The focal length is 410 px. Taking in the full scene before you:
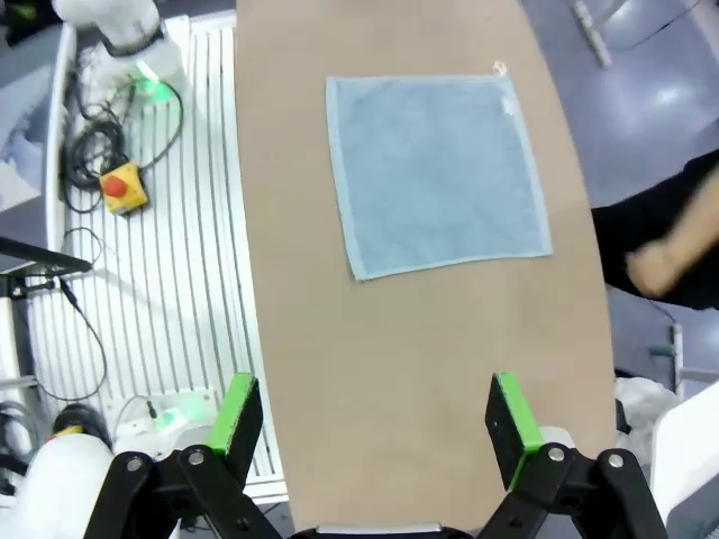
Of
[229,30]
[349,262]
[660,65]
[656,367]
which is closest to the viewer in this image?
[349,262]

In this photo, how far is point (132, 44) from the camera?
1.928ft

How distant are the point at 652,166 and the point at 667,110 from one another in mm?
524

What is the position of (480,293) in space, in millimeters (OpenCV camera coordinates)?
(185, 23, 620)

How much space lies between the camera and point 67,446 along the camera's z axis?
1.067ft

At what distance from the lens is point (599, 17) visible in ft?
5.525

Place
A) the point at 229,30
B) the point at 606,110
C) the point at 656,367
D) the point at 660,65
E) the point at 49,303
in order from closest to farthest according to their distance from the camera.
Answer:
the point at 49,303 < the point at 229,30 < the point at 656,367 < the point at 606,110 < the point at 660,65

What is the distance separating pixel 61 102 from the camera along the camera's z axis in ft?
2.150

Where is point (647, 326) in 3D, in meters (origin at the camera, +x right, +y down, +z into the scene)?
(1.394, 0.231, 1.636)

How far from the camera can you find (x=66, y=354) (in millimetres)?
663

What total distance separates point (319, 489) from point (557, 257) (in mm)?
542

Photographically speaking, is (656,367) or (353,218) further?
(656,367)

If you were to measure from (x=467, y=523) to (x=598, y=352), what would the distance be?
377mm

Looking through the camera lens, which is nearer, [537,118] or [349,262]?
[349,262]

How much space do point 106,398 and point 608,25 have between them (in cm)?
297.4

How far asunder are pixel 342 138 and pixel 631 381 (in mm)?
1259

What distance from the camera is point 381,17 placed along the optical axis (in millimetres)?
658

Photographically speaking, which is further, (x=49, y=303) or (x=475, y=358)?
(x=49, y=303)

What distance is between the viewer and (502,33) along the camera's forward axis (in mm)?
685

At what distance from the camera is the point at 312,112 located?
2.038 ft

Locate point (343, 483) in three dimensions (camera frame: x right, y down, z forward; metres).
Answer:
(-0.029, 0.312, 0.567)

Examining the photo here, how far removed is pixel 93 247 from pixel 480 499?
2.809 ft

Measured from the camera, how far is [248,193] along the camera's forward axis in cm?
59.5
